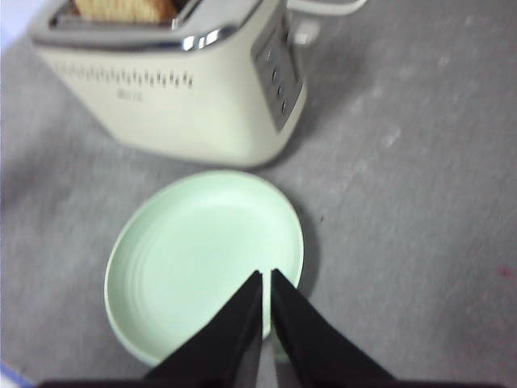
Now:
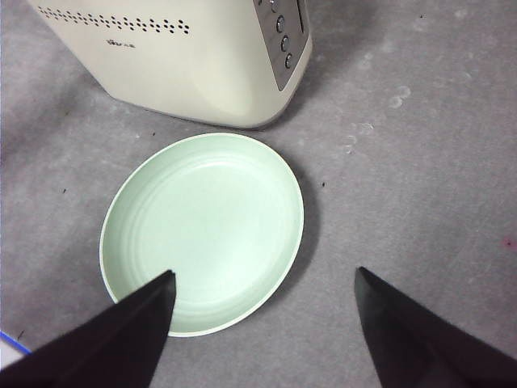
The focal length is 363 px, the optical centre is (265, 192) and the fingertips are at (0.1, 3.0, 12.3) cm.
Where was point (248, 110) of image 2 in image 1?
[248, 151]
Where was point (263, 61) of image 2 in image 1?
[261, 108]
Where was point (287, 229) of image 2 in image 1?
[287, 262]
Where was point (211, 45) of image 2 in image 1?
[212, 95]
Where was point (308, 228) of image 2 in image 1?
[308, 261]
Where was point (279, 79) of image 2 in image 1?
[276, 123]
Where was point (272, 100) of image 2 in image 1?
[270, 141]
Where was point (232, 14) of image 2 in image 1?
[231, 69]
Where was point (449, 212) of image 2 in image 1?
[444, 243]
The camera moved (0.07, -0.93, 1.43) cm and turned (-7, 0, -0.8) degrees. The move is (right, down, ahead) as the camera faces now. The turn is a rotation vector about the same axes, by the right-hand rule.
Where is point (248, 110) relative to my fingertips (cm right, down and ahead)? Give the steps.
Match in image 1: (248, 151)
Lens distortion: small
Without the rotation = (248, 151) rotated by (7, 0, 0.8) degrees = (249, 105)
Disparity in y = 105 − 110 = -5 px, too small to triangulate
Estimated depth ≈ 36.1 cm
Right of the camera = (x − centre x) × depth / focal length = (248 − 265) × 36.1 / 363 = -1.7 cm
Down from the camera = (y − centre y) × depth / focal length = (110 − 192) × 36.1 / 363 = -8.2 cm
From the fingertips = (right, down, depth) − fingertips = (-1.7, -8.2, 36.1) − (0.1, 3.0, 12.3) = (-1.8, -11.2, 23.8) cm
Would closing now pinch that exact spot? no
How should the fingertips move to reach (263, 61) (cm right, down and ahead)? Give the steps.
Match in image 1: (261, 108)
Lens distortion: small
Without the rotation = (261, 108) rotated by (7, 0, 0.8) degrees = (262, 60)
Disparity in x = 262 − 263 = -1 px, too small to triangulate
Estimated depth ≈ 32.0 cm
Right of the camera = (x − centre x) × depth / focal length = (263 − 265) × 32.0 / 363 = -0.2 cm
Down from the camera = (y − centre y) × depth / focal length = (61 − 192) × 32.0 / 363 = -11.5 cm
From the fingertips = (right, down, depth) − fingertips = (-0.2, -11.5, 32.0) − (0.1, 3.0, 12.3) = (-0.3, -14.5, 19.7) cm
Would closing now pinch that exact spot? no
